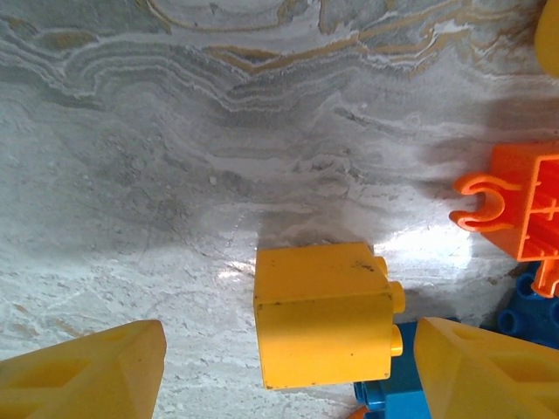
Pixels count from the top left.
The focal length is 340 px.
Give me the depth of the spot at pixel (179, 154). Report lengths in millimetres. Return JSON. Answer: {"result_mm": 109}
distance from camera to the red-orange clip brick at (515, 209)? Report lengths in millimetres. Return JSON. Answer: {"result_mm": 96}
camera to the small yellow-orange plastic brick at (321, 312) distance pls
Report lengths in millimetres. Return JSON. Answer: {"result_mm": 94}
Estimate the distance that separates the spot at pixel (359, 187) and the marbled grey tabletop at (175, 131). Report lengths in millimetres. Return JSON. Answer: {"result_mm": 62}
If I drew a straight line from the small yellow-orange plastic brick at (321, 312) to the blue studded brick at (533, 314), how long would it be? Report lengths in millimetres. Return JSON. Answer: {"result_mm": 82}
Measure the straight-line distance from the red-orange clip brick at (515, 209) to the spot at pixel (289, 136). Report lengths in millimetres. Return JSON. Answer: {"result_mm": 69}
